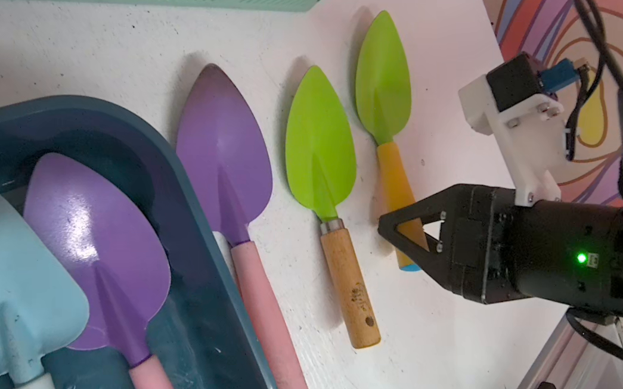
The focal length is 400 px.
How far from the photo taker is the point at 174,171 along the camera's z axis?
18.8 cm

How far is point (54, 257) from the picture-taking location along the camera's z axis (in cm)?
18.3

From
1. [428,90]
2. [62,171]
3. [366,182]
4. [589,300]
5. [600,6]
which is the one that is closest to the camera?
[62,171]

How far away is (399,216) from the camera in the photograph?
333 mm

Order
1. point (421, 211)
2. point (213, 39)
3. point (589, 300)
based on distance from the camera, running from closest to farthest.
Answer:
point (589, 300) < point (213, 39) < point (421, 211)

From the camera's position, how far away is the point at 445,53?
457 millimetres

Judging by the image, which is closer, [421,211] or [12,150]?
[12,150]

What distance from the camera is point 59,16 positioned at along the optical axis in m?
0.216

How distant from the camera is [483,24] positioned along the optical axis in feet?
1.678

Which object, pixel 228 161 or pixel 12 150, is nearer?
pixel 12 150

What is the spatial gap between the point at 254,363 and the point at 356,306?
0.106 meters

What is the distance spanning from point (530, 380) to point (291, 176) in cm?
36.2

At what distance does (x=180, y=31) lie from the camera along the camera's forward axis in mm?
264

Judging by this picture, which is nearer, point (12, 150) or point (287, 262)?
point (12, 150)

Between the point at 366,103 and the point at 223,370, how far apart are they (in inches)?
9.48

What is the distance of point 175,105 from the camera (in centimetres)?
25.6

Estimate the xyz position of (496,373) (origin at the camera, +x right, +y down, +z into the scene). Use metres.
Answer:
(0.183, 0.170, 0.438)

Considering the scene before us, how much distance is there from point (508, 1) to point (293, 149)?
0.421m

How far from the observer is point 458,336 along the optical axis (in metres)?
0.409

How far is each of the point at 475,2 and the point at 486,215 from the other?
0.334m

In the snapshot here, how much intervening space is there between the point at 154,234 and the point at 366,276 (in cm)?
18.5

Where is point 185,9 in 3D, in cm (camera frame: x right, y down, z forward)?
(-8.9, -12.0, 26.8)

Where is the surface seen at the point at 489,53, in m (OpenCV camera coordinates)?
(0.201, -0.154, 0.510)
